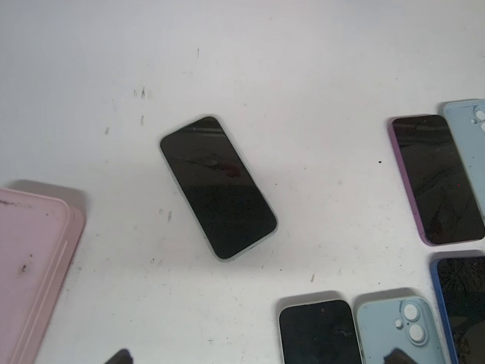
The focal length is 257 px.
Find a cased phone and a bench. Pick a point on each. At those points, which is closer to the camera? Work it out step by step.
Cased phone: pixel (216, 187), depth: about 27.0 cm
Bench: pixel (249, 51), depth: about 34.2 cm
Depths: 27.0 < 34.2
Answer: cased phone
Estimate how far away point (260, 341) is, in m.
0.238
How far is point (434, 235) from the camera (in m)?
0.271
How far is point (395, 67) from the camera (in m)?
0.348
